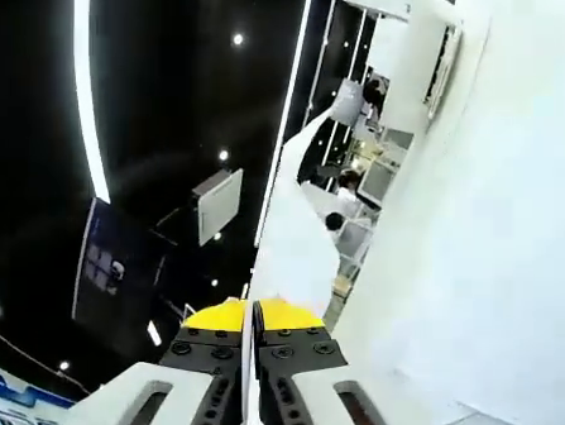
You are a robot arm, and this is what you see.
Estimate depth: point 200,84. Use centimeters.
258.4 centimeters

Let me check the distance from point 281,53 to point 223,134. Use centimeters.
156.0 centimeters

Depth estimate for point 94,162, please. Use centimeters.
154.5 centimeters

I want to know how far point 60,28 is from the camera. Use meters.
1.048 meters

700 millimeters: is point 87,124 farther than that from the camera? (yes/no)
Yes

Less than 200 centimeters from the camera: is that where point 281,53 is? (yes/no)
No

